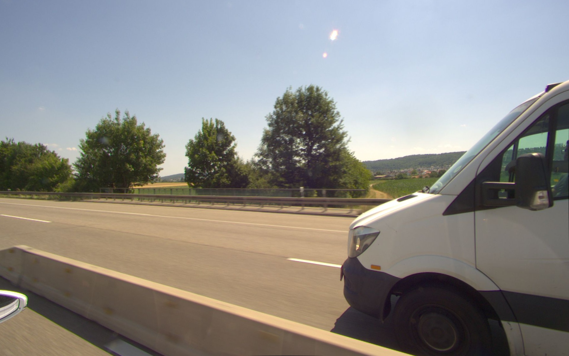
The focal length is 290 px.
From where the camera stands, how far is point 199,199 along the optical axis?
62.7ft

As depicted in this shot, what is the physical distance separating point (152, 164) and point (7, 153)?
36.6m

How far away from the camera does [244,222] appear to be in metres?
11.9

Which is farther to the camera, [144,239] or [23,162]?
[23,162]

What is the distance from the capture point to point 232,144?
34660 mm

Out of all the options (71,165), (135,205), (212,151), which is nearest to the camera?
(135,205)

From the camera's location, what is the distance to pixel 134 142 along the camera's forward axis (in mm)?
32826

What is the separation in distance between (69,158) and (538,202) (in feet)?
163

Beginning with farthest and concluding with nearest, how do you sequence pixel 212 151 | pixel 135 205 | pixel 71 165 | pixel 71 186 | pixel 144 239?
1. pixel 71 165
2. pixel 71 186
3. pixel 212 151
4. pixel 135 205
5. pixel 144 239

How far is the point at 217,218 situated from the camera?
13182mm

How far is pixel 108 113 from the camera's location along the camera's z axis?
3089cm

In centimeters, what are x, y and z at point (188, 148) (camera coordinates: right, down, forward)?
(-1153, -396, 3465)

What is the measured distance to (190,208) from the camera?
18.9m

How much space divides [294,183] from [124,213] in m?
15.5

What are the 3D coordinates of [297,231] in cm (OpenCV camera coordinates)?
(40, 152, 951)

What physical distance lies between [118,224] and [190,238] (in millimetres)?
4782

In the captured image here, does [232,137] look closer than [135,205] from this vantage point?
No

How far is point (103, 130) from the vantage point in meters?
30.4

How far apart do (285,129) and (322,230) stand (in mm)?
17799

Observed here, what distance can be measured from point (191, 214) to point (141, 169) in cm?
2014

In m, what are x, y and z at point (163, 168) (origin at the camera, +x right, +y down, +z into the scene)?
(-14.50, -1.73, 34.70)

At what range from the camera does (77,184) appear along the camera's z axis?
116 ft

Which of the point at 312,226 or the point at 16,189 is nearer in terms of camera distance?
the point at 312,226
